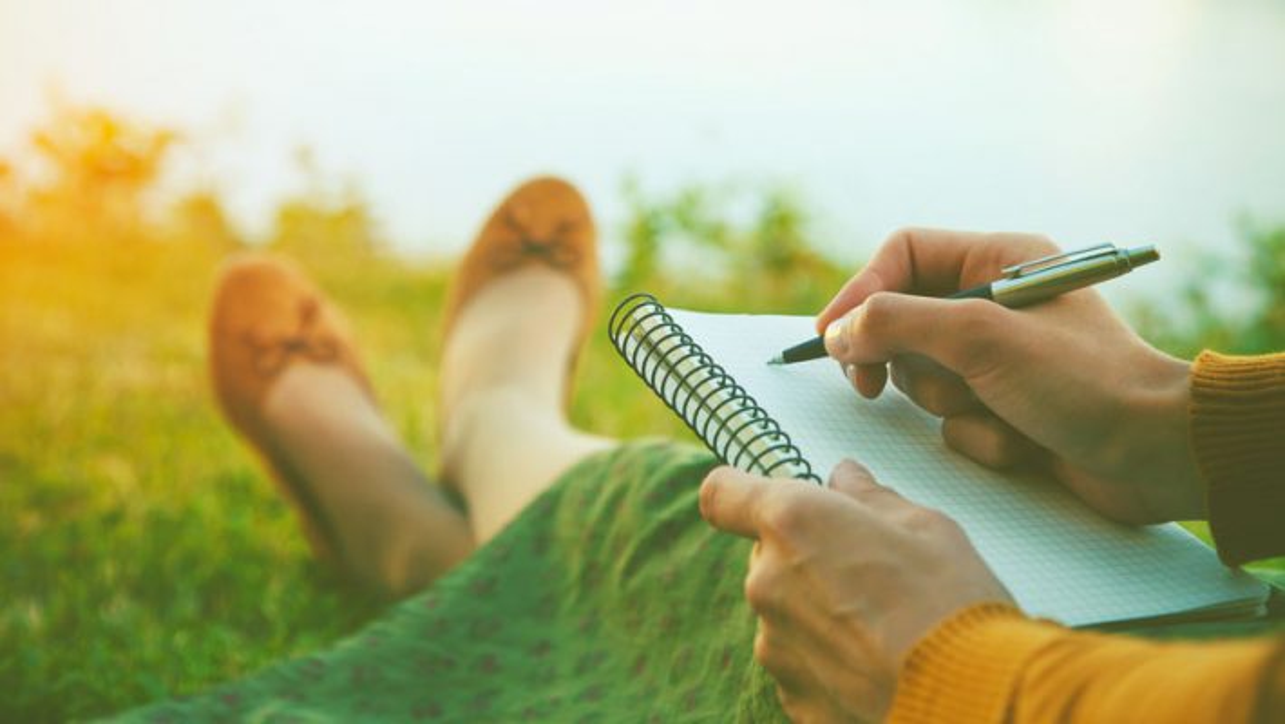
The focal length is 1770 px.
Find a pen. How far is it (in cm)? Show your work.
Location: (1028, 285)
Edge pixels: (768, 361), (1151, 248)
Apparent span = sqrt((1151 - 768)^2 + (361 - 248)^2) = 399 px
Actual span ≈ 12.6 cm
Distance from the camera = focal length * actual span / apparent span = 1770 * 12.6 / 399 = 55.9 cm
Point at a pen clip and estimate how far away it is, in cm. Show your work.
Location: (1057, 261)
Edge pixels: (1001, 272), (1117, 248)
Apparent span = sqrt((1117 - 1001)^2 + (272 - 248)^2) = 118 px
Actual span ≈ 3.8 cm
Distance from the camera = focal length * actual span / apparent span = 1770 * 3.8 / 118 = 57.0 cm
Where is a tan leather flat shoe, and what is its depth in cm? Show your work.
Location: (261, 352)
Edge pixels: (254, 257), (319, 558)
Apparent span = sqrt((319 - 254)^2 + (558 - 257)^2) = 308 px
Actual span ≈ 17.8 cm
Distance from the camera = focal length * actual span / apparent span = 1770 * 17.8 / 308 = 102.3 cm
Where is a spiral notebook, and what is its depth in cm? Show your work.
Location: (918, 469)
Edge pixels: (614, 323), (1260, 610)
Apparent span = sqrt((1260 - 614)^2 + (610 - 323)^2) = 707 px
Actual span ≈ 21.8 cm
Distance from the camera = focal length * actual span / apparent span = 1770 * 21.8 / 707 = 54.6 cm
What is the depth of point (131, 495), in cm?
92.9
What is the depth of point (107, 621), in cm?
78.9
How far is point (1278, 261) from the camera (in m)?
1.320
